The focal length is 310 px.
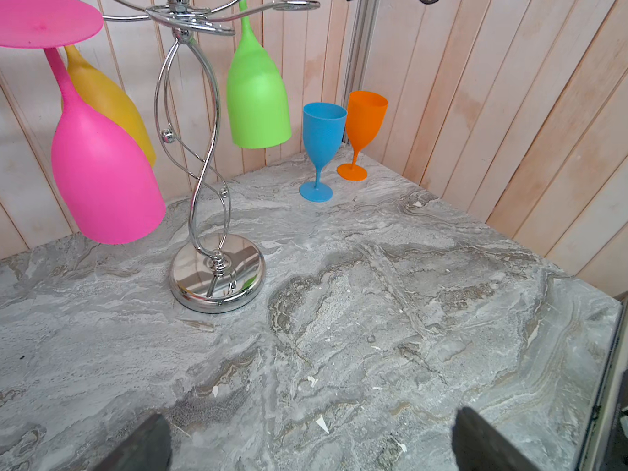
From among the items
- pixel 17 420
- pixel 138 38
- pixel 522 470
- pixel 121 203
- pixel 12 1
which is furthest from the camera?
pixel 138 38

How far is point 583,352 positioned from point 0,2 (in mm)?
737

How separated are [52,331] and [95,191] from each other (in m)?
0.246

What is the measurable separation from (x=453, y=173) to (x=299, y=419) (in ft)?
2.137

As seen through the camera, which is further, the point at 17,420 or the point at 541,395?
the point at 541,395

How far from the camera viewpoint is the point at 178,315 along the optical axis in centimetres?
42.7

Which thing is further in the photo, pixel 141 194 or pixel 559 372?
pixel 559 372

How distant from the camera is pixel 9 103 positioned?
0.420m

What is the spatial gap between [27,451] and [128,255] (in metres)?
0.264

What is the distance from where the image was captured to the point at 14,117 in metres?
0.430

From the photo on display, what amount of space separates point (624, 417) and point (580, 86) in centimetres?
49.8

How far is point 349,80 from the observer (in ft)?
2.796

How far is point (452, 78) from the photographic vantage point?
0.701m

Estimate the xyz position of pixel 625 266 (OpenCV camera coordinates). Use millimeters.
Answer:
(598, 57, 597)

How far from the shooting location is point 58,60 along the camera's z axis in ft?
0.734

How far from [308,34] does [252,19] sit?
150 millimetres

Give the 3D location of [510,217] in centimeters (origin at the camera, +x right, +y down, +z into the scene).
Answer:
(44.8, -3.6, 71.0)

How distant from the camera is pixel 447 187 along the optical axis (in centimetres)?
79.3

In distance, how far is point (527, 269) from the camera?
23.21 inches

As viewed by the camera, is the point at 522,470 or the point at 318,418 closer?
the point at 522,470

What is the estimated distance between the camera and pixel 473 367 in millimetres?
424

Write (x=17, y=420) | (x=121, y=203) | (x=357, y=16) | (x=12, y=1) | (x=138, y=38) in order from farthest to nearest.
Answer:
(x=357, y=16)
(x=138, y=38)
(x=17, y=420)
(x=121, y=203)
(x=12, y=1)

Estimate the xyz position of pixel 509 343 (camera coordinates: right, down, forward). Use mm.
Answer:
(295, 153, 461)
